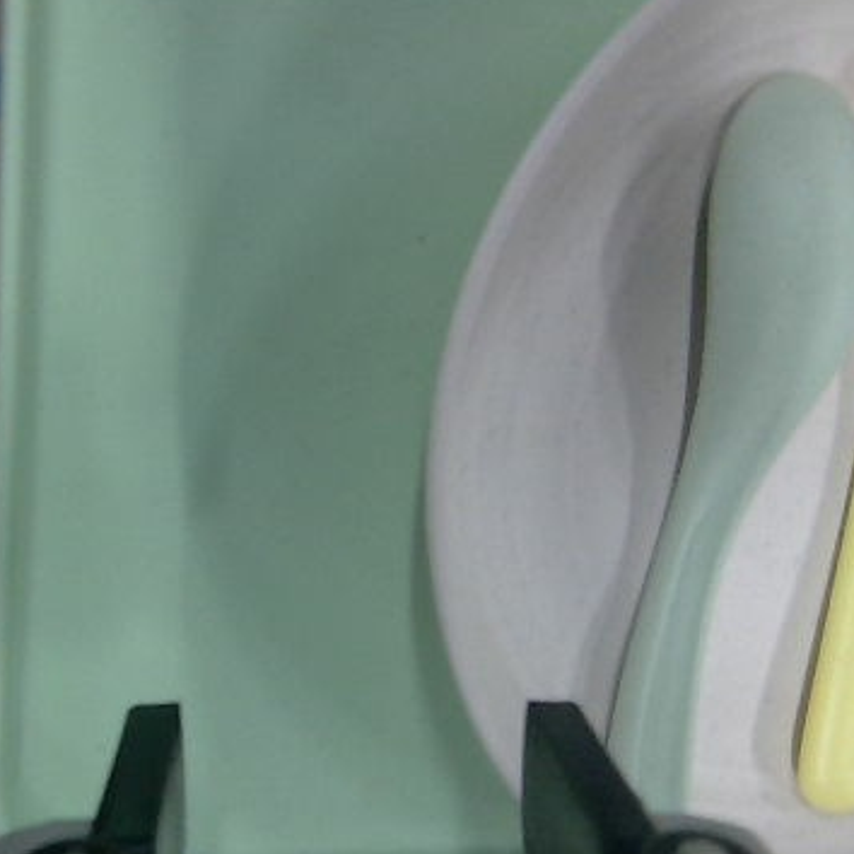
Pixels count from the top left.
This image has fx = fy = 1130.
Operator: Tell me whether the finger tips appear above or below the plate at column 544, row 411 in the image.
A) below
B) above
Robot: A
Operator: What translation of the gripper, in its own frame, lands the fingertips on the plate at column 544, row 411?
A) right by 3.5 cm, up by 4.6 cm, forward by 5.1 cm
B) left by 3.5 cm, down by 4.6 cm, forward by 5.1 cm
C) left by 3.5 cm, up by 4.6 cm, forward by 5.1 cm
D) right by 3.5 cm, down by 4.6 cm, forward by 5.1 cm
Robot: A
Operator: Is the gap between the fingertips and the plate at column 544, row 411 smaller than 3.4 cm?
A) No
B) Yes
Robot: A
